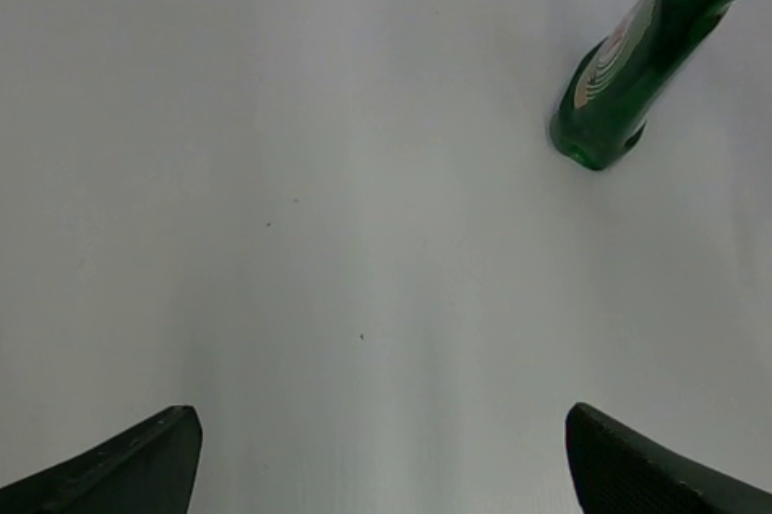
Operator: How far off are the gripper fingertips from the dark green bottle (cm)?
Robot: Approximately 28.3 centimeters
